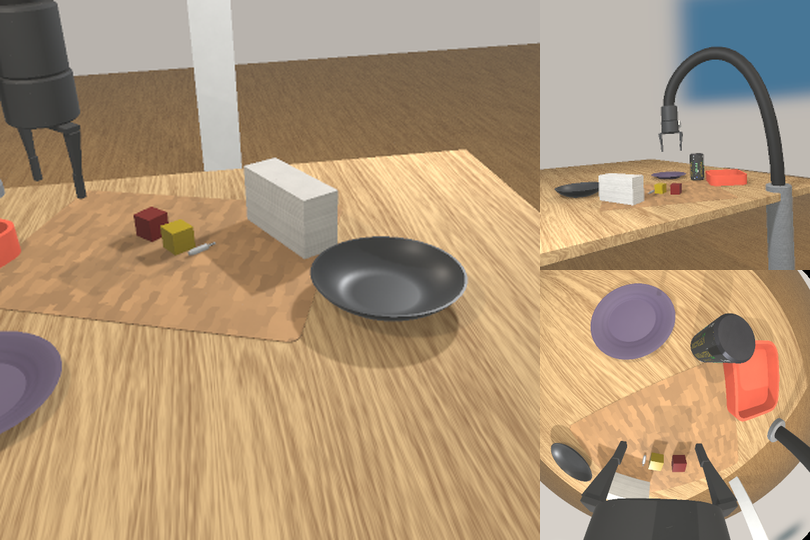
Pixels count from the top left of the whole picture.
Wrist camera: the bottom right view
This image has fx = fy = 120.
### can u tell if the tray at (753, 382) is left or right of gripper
Right, that's it.

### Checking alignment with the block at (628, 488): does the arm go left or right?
Looks like left.

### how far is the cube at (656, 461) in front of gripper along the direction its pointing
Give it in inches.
Approximately 4.4 in.

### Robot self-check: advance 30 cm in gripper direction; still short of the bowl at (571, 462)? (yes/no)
No.

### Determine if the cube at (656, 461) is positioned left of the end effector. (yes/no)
Yes.

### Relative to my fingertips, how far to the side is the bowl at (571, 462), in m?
Roughly 0.340 m to the left for the bowl at (571, 462).

